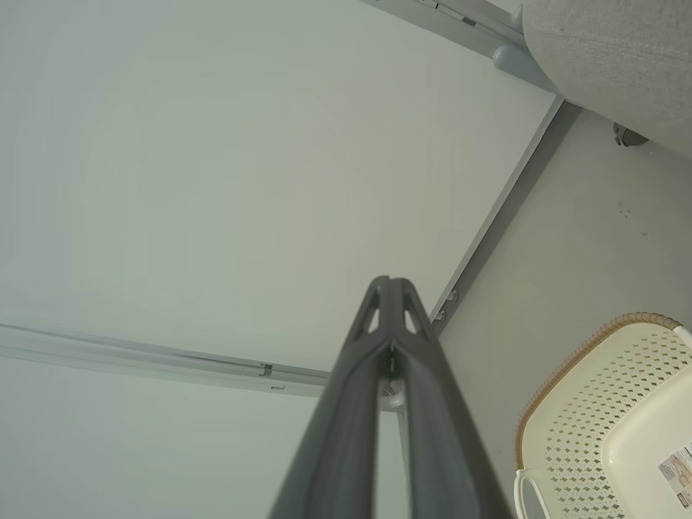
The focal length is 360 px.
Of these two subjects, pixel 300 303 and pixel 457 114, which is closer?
pixel 457 114

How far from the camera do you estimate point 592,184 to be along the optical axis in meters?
0.620

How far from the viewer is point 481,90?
66.2 centimetres

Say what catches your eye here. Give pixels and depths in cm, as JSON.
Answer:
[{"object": "basket", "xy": [668, 424], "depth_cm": 40.3}]

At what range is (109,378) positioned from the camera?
3.029 ft

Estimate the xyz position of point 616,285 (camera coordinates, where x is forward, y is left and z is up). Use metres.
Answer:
(0.532, -0.438, -0.042)

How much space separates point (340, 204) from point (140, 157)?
412 mm

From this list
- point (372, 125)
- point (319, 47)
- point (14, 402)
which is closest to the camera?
point (319, 47)

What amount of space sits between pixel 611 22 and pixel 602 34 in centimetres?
1.1

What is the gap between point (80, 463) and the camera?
2.604 ft

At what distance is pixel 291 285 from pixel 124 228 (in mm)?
395

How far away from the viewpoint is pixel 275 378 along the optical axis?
1073mm

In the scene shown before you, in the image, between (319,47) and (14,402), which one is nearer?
(319,47)

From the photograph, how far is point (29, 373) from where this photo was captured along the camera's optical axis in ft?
2.906

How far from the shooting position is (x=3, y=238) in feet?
2.750

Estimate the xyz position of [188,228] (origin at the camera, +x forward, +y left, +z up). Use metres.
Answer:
(0.836, 0.356, 0.070)

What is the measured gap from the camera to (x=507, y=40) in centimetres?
61.3

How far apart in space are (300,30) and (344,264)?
505 mm
